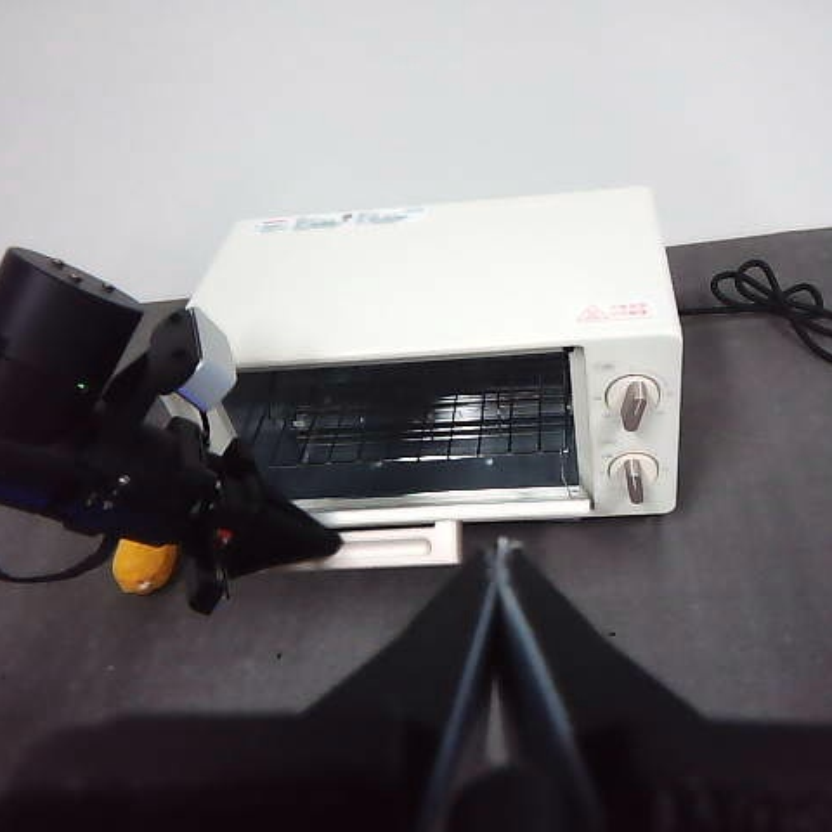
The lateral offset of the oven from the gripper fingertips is 3 centimeters left.
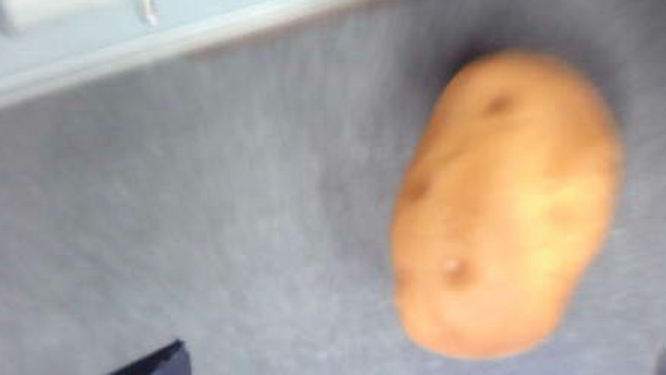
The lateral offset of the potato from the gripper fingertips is 2 centimeters right.
